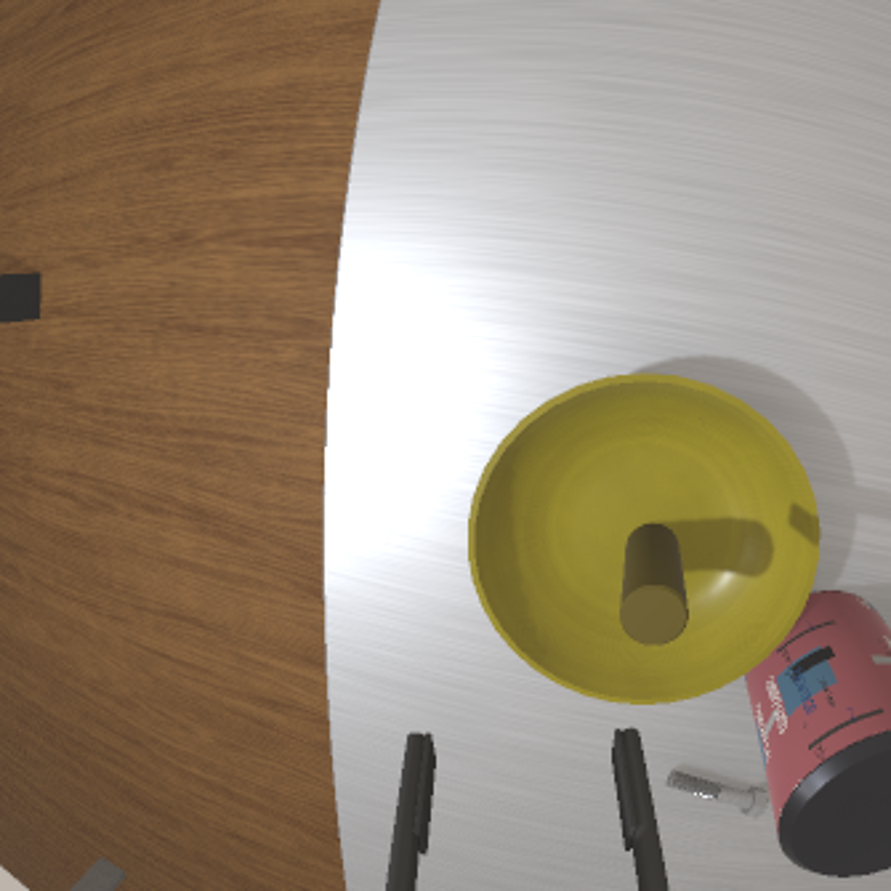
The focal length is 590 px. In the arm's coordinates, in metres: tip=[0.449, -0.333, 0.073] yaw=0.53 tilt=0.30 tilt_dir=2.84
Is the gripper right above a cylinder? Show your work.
Cylinder: pixel (652, 586)
Where the gripper would land: (588, 518)
Offset right in the picture ≈ 0.027 m
Offset up in the picture ≈ -0.001 m
Picture right, in the arm's axes = (cos(yaw), sin(yaw)) = (cos(0.53), sin(0.53)) = (0.863, 0.506)
Picture up, in the arm's axes = (-sin(yaw), cos(yaw)) = (-0.506, 0.863)
Move = offset right * picture right + offset up * picture up = 0.027 * (0.863, 0.506) + (-0.001) * (-0.506, 0.863) = (0.024, 0.013) m
New position = tip + move = (0.449, -0.333) + (0.024, 0.013) = (0.473, -0.320) m
Length of the move = sqrt(0.024^2 + 0.013^2) = 0.027 m
Lined up (within 0.02 m)? 0.027 >= 0.02, so no
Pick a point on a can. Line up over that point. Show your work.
Can: pixel (855, 743)
Where the gripper would land: (588, 518)
Offset right in the picture ≈ 0.094 m
Offset up in the picture ≈ -0.035 m
Picture right, in the arm's axes = (cos(yaw), sin(yaw)) = (cos(0.53), sin(0.53)) = (0.863, 0.506)
Picture up, in the arm's axes = (-sin(yaw), cos(yaw)) = (-0.506, 0.863)
Move = offset right * picture right + offset up * picture up = 0.094 * (0.863, 0.506) + (-0.035) * (-0.506, 0.863) = (0.099, 0.017) m
New position = tip + move = (0.449, -0.333) + (0.099, 0.017) = (0.548, -0.316) m
Length of the move = sqrt(0.099^2 + 0.017^2) = 0.100 m
Already lined up (within 0.02 m)? 0.100 >= 0.02, so no
